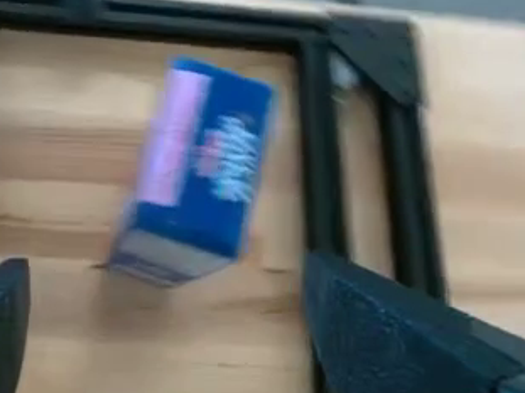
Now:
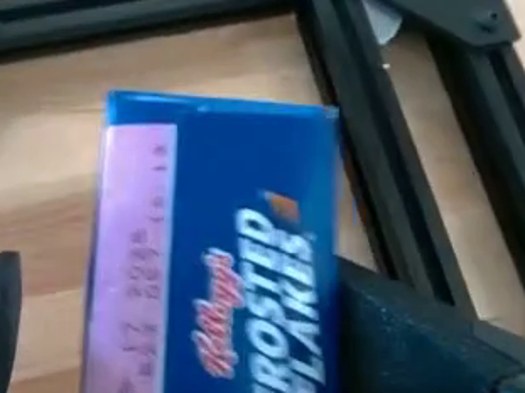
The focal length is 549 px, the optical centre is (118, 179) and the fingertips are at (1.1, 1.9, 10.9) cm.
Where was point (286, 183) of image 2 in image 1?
[253, 111]
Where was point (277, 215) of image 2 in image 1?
[247, 123]
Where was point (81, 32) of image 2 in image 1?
[156, 30]
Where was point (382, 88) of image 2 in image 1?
[335, 114]
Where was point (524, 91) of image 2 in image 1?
[422, 140]
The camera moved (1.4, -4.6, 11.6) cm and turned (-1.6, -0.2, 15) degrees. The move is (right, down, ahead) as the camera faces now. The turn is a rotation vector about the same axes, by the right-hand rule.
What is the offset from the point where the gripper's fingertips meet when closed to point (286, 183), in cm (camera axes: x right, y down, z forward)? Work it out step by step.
Same point in image 1: (253, 111)
Lens distortion: small
Corrected for the turn = (253, 111) rotated by (1.6, 0.2, -15) degrees = (231, 62)
Shift in y = 62 - 183 = -121 px
Pixels from centre = 62 - 179 = -117 px
Depth = (focal length · move down - pixels from centre · move ahead) / shift = (549 · (-4.6) - (-117) · 11.6) / (-121) = (-2525.4 - (-1357.2)) / (-121) = -1168.2 / (-121) = 9.7 cm
Right of the camera = (x - centre x) · depth / focal length = (286 - 118) · 9.7 / 549 = 3.0 cm
Down from the camera = (y - centre y) · depth / focal length = (183 - 179) · 9.7 / 549 = 0.1 cm
From the fingertips = (right, down, depth) - fingertips = (3.0, 0.1, 9.7) - (1.1, 1.9, 10.9) = (1.9, -1.8, -1.2) cm
Between the fingers? no
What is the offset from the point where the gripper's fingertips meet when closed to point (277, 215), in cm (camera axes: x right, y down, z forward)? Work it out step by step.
Same point in image 1: (247, 123)
Lens distortion: small
Corrected for the turn = (247, 123) rotated by (1.6, 0.2, -15) degrees = (229, 76)
Shift in y = 76 - 215 = -139 px
Pixels from centre = 76 - 179 = -103 px
Depth = (focal length · move down - pixels from centre · move ahead) / shift = (549 · (-4.6) - (-103) · 11.6) / (-139) = (-2525.4 - (-1194.8)) / (-139) = -1330.6 / (-139) = 9.6 cm
Right of the camera = (x - centre x) · depth / focal length = (277 - 118) · 9.6 / 549 = 2.8 cm
Down from the camera = (y - centre y) · depth / focal length = (215 - 179) · 9.6 / 549 = 0.6 cm
From the fingertips = (right, down, depth) - fingertips = (2.8, 0.6, 9.6) - (1.1, 1.9, 10.9) = (1.7, -1.3, -1.3) cm
Between the fingers? maybe
